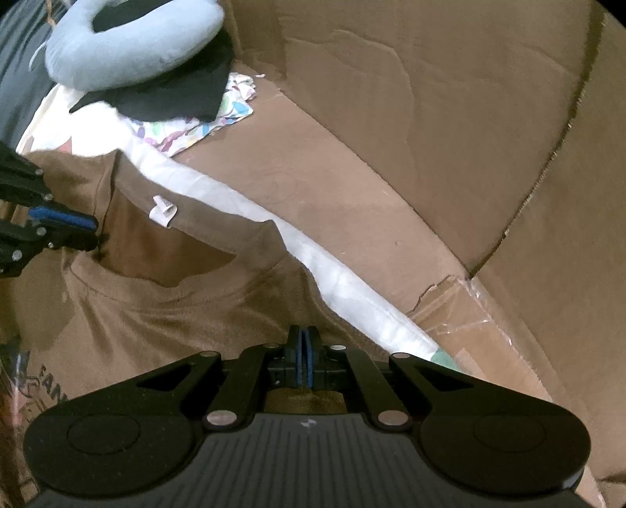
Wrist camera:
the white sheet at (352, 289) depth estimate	6.6 inches.
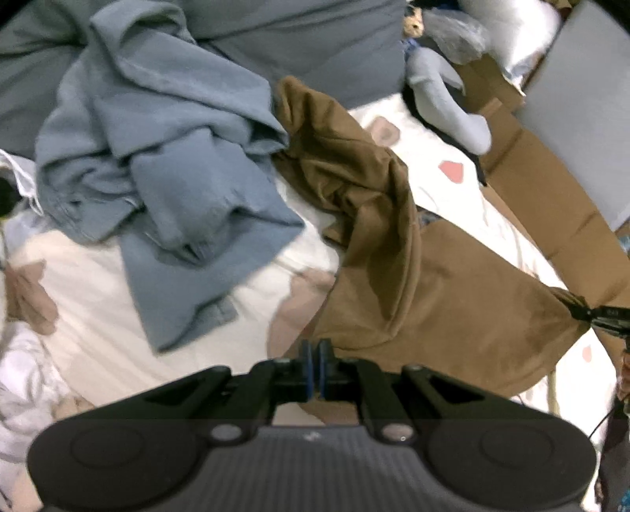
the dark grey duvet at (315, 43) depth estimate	15.7 inches.
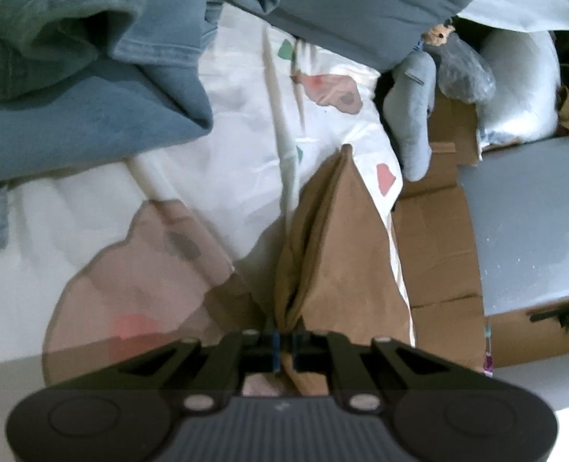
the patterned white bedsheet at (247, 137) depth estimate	9.5 inches.
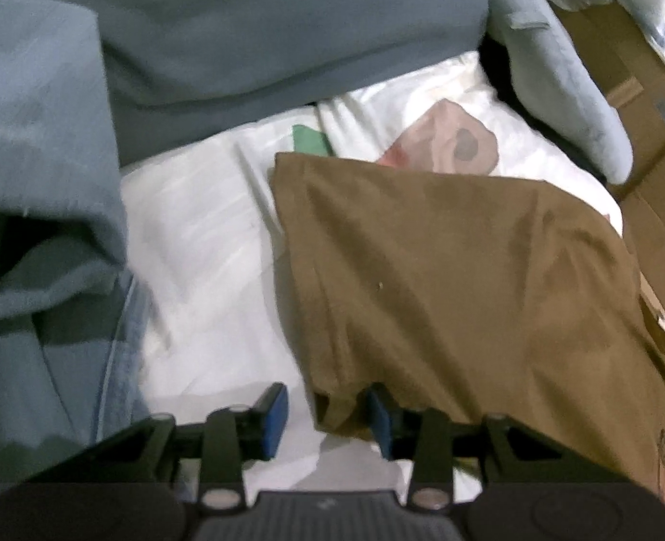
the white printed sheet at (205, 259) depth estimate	7.0 inches.
